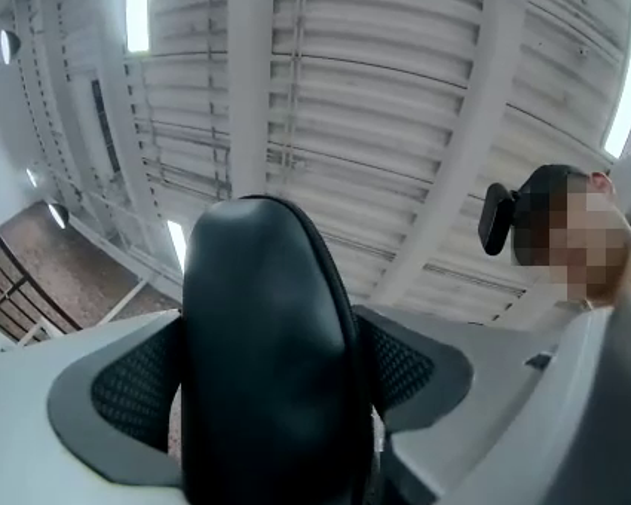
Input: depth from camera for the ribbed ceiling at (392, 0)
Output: 87.0 centimetres or so.
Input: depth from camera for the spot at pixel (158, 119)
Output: 182.4 centimetres or so.
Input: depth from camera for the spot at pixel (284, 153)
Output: 184.1 centimetres or so.
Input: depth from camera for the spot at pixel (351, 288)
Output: 294.3 centimetres or so.
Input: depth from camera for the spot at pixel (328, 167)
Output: 185.9 centimetres or so.
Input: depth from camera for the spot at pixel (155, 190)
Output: 269.0 centimetres or so.
